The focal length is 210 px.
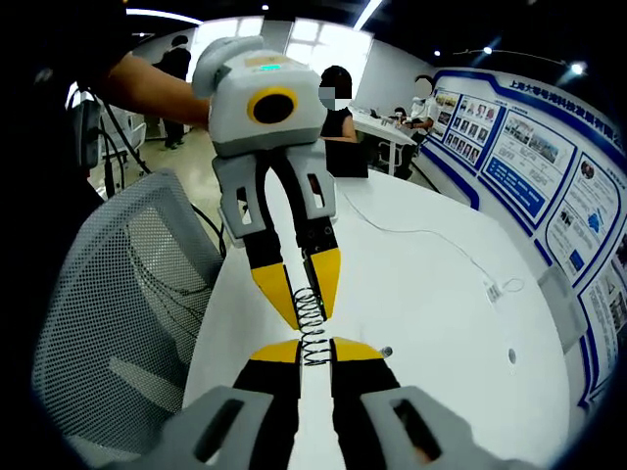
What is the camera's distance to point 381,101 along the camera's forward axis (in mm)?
3535

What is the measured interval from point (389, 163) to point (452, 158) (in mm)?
1658

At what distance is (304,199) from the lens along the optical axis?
13.8cm

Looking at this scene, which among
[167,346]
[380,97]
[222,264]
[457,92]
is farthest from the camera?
[380,97]

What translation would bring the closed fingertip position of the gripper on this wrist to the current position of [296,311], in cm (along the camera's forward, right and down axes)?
(0.9, -1.8, -1.5)

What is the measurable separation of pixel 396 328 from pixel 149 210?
0.362m

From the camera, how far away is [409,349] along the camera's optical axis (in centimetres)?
24.9

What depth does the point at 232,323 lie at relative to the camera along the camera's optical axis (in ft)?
0.738

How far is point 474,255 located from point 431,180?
344.4 cm

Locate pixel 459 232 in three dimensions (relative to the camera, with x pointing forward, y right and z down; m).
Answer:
(0.556, 0.464, -0.032)

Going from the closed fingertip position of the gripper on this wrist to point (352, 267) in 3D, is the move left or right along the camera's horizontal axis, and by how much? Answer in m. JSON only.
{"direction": "right", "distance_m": 0.055}

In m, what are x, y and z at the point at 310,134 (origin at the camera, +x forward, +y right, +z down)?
(0.128, -0.005, -0.074)

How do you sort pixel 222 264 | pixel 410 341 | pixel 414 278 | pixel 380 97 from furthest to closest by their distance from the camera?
pixel 380 97
pixel 414 278
pixel 222 264
pixel 410 341

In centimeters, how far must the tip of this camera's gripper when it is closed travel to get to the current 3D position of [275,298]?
4.0

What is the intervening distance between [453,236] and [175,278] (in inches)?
26.33

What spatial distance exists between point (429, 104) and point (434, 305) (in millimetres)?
2484

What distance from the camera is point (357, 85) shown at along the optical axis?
3.360 meters

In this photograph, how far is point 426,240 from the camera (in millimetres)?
463

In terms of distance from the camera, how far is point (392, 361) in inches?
9.09

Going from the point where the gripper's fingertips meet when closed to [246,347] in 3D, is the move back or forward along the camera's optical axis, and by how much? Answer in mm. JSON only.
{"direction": "forward", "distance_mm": 83}

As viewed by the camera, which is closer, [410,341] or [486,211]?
[410,341]

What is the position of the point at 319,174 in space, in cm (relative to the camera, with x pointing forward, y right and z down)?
(14.1, 0.2, -4.8)

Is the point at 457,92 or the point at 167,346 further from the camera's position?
the point at 457,92

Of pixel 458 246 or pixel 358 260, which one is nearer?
pixel 358 260

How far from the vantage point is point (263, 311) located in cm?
24.8

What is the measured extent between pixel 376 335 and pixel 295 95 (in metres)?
0.284

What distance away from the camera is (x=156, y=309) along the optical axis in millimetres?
189
